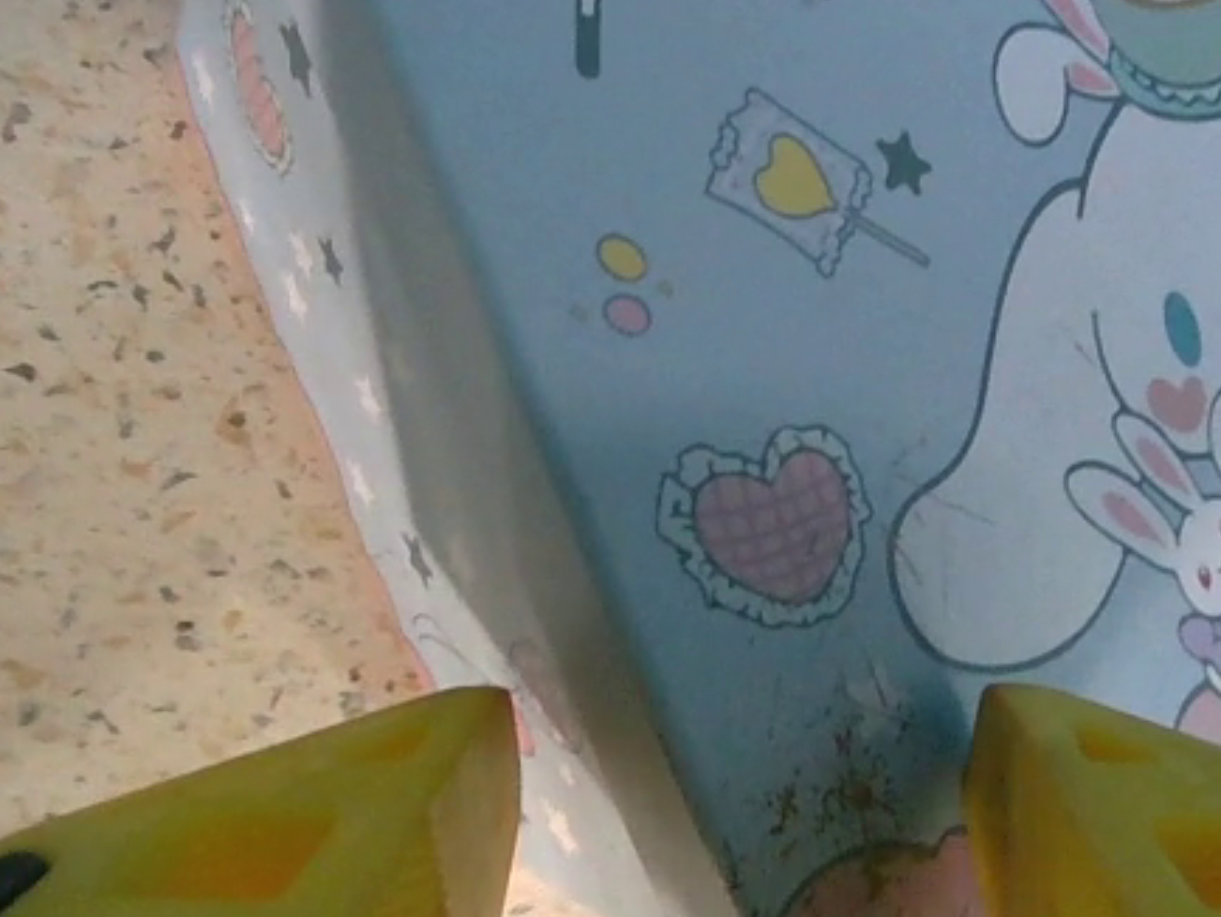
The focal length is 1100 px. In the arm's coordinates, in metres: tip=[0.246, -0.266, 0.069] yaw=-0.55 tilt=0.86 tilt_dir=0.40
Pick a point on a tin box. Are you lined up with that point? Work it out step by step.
Tin box: at (952, 99)
Spot straight below the gripper: (740, 752)
Error right in the picture ≈ 0.015 m
Error up in the picture ≈ 0.058 m
Picture right, in the arm's axes = (cos(yaw), sin(yaw)) = (cos(-0.55), sin(-0.55)) = (0.853, -0.523)
Picture up, in the arm's axes = (-sin(yaw), cos(yaw)) = (0.523, 0.853)
Move = error right · picture right + error up · picture up = 0.015 · (0.853, -0.523) + 0.058 · (0.523, 0.853) = (0.043, 0.042) m
New position = tip + move = (0.246, -0.266) + (0.043, 0.042) = (0.289, -0.224) m
Distance to move = √(0.043² + 0.042²) = 0.060 m
Lined up (within 0.02 m)? 0.060 ≥ 0.02, so no
